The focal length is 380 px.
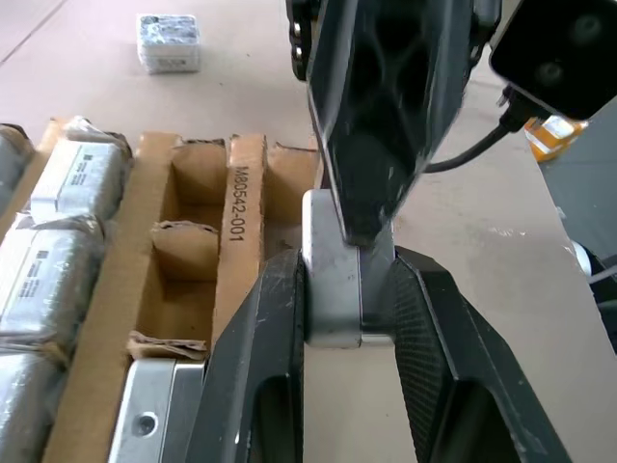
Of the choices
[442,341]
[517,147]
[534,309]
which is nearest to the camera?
[442,341]

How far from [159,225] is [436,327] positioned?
4.76 inches

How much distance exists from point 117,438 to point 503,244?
0.212 meters

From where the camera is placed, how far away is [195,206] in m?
0.199

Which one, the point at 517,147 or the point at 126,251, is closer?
the point at 126,251

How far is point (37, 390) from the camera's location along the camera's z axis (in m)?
0.108

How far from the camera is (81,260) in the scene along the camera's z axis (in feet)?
0.437

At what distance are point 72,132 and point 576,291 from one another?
267mm

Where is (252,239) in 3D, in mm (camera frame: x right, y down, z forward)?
(-23, 2, 158)

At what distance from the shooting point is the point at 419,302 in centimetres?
7.0

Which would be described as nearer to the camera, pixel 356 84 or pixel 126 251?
pixel 356 84

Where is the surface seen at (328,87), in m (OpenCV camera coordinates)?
(0.004, -0.027, 0.069)

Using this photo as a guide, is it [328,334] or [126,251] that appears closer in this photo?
[328,334]

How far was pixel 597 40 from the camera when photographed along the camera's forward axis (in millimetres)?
109

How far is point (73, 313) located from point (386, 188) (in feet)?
0.365

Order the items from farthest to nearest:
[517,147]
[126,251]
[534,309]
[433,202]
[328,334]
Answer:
1. [517,147]
2. [433,202]
3. [534,309]
4. [126,251]
5. [328,334]

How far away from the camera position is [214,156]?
0.582 ft

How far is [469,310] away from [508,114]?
0.389 feet

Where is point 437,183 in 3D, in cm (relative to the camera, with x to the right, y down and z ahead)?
(8.4, -3.3, 24.7)

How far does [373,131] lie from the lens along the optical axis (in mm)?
70

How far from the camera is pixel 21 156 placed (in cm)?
16.8

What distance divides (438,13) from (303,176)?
0.406 feet

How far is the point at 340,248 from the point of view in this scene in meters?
0.090
